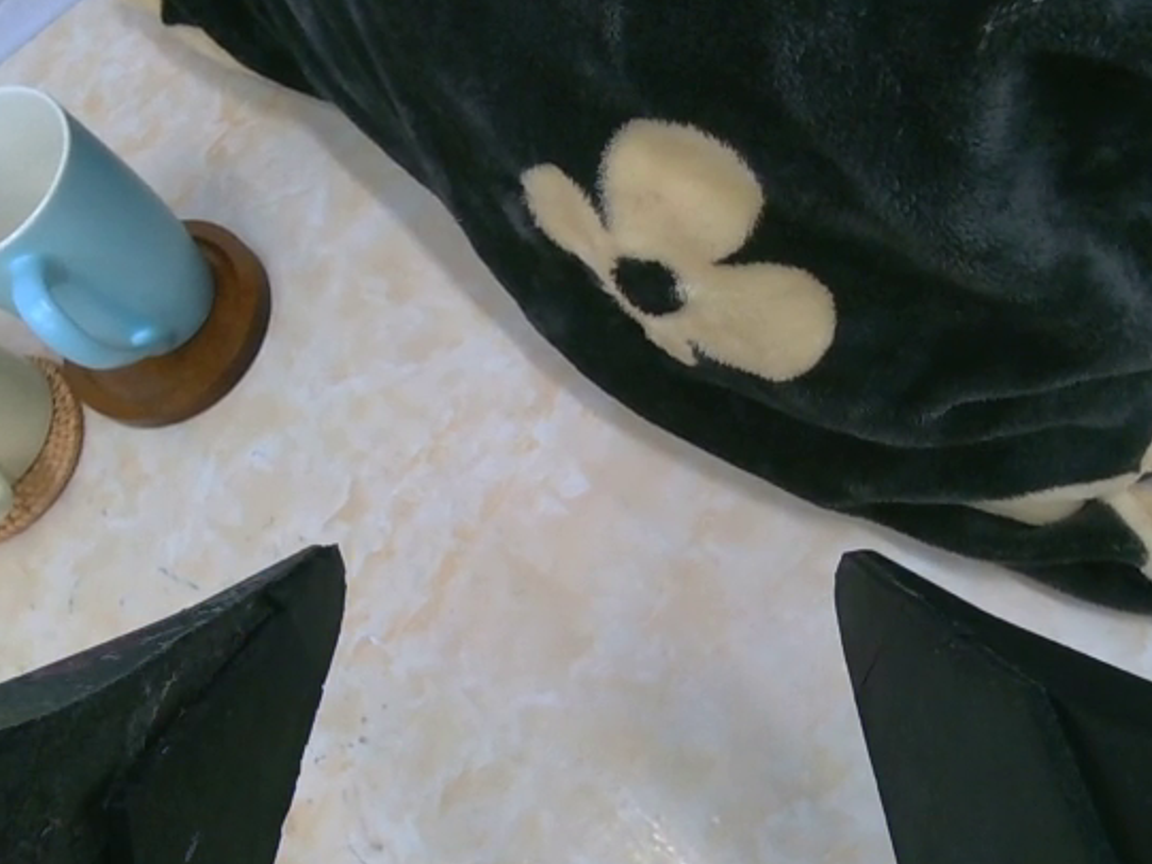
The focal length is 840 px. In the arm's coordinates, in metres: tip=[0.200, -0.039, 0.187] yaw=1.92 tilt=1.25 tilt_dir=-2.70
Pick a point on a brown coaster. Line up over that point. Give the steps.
Brown coaster: at (169, 388)
Where the gripper would land: (713, 682)
Offset right in the picture ≈ -0.249 m
Offset up in the picture ≈ 0.137 m
Picture right, in the arm's axes = (cos(yaw), sin(yaw)) = (cos(1.92), sin(1.92)) = (-0.342, 0.940)
Picture up, in the arm's axes = (-sin(yaw), cos(yaw)) = (-0.940, -0.342)
Move = offset right × picture right + offset up × picture up = -0.249 × (-0.342, 0.940) + 0.137 × (-0.940, -0.342) = (-0.044, -0.281) m
Goal = tip + move = (0.200, -0.039) + (-0.044, -0.281) = (0.156, -0.320) m
Length of the move = √((-0.044)² + (-0.281)²) = 0.284 m
Already lined up (within 0.02 m)? 0.284 ≥ 0.02, so no
